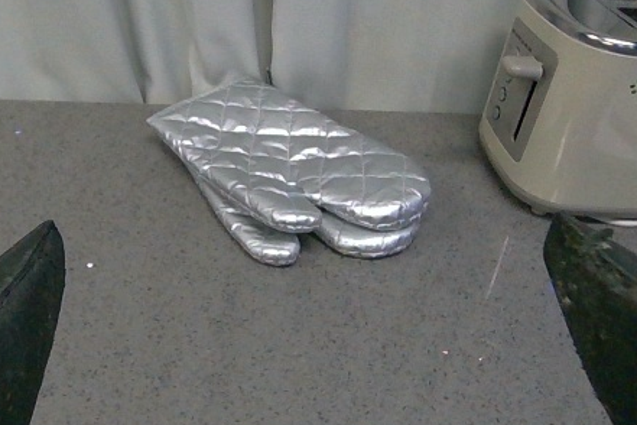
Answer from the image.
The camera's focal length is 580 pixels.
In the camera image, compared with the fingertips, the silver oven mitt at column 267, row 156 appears higher.
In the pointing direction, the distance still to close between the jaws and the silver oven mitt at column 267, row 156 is 38.4 centimeters.
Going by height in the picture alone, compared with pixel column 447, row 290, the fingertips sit higher.
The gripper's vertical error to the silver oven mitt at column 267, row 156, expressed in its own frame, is 23.1 centimeters down.
